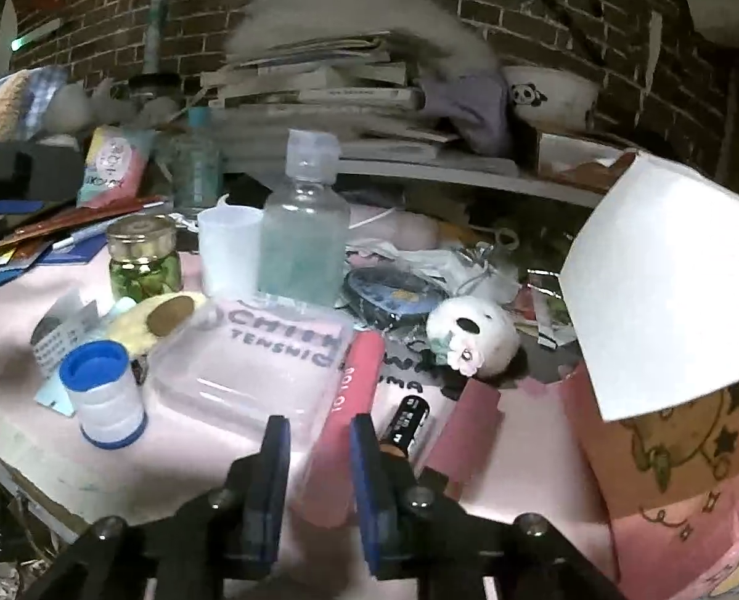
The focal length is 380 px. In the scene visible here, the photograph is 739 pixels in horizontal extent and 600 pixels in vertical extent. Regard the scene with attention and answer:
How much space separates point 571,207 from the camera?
1.218 feet

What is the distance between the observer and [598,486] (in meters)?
0.136

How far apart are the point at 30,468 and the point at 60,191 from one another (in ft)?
0.356

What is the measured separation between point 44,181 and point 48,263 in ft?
0.688

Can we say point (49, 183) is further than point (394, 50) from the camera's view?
No

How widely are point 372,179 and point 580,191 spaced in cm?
19.8

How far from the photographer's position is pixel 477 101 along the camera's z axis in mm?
339

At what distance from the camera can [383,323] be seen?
0.214 meters

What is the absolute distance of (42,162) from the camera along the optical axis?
7.9cm

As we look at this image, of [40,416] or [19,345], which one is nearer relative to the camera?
[40,416]

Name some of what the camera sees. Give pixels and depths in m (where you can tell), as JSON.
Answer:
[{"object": "clear flat case", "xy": [247, 371]}, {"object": "box", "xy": [691, 465]}, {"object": "pink tube", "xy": [351, 391]}, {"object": "black tube", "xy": [404, 417], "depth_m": 0.148}, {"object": "dark pink carton", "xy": [462, 428], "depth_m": 0.139}]

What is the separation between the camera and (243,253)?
0.209 meters

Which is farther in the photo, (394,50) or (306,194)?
(394,50)

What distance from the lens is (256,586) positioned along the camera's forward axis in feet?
0.283

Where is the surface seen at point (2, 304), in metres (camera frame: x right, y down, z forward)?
(-0.252, -0.004, 0.169)

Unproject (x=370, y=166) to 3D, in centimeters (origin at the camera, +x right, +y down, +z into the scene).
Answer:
(0.3, -11.7, 31.9)

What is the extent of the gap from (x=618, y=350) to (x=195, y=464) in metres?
0.141

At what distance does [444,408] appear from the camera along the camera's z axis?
0.564 ft
